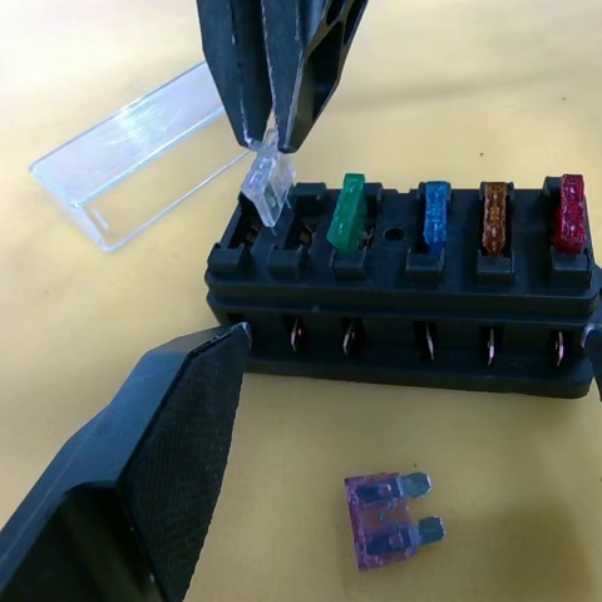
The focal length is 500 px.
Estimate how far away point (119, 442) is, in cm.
6.1
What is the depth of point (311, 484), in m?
0.114
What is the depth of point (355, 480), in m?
0.109
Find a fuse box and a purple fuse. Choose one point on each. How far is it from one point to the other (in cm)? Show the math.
Fuse box: at (404, 302), depth ~ 11.3 cm
Purple fuse: at (391, 517), depth ~ 10.3 cm
Difference in the image plane ~ 4.5 cm
Depth difference = 11.3 - 10.3 = 1.0 cm
Straight-line distance = sqrt(difference in the image plane**2 + depth difference**2) = sqrt(4.5**2 + 1.0**2) = 4.6 cm
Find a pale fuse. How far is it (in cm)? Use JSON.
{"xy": [267, 188], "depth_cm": 10.5}
